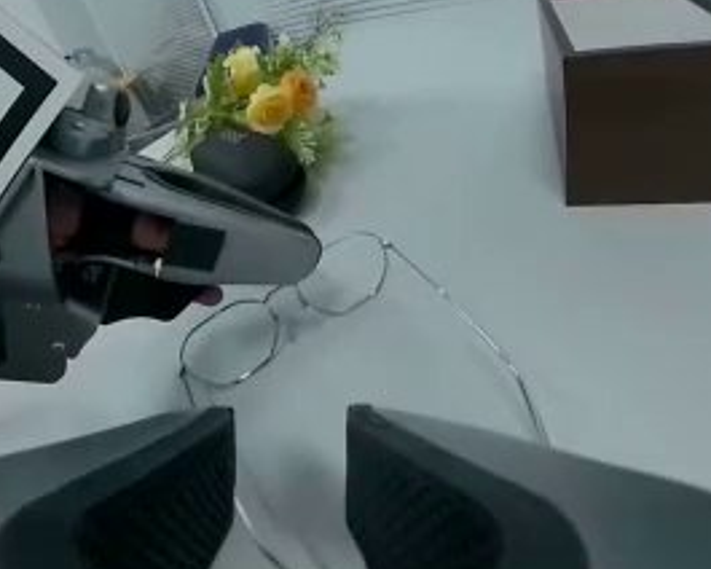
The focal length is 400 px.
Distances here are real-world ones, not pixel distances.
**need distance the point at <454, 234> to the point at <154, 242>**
Approximately 18.3 centimeters.

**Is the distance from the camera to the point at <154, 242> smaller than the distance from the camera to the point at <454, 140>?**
yep

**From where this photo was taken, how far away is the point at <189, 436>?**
It's 8.8 centimeters away.

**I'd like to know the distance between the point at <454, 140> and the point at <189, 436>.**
roughly 32.5 centimeters

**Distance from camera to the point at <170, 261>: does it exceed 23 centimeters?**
nope

